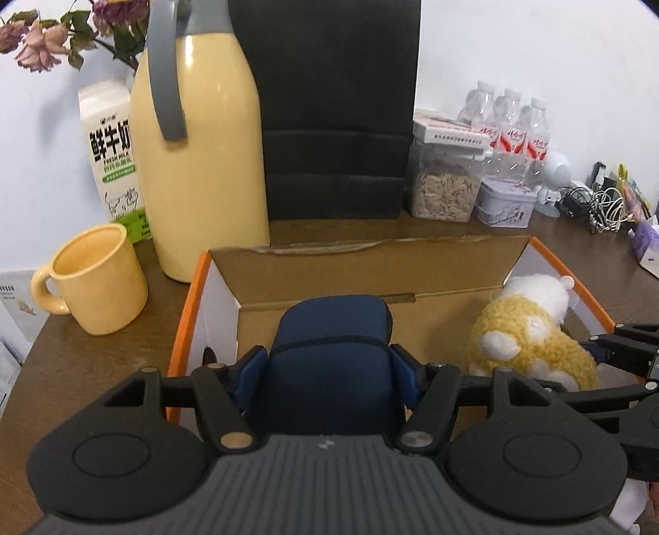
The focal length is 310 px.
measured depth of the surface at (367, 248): 25.9 cm.
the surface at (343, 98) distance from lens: 34.0 cm.
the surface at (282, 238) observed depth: 39.8 cm.
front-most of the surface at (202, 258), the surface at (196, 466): The surface at (196, 466).
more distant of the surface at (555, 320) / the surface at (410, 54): The surface at (410, 54).
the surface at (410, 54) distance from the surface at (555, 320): 33.4 cm.
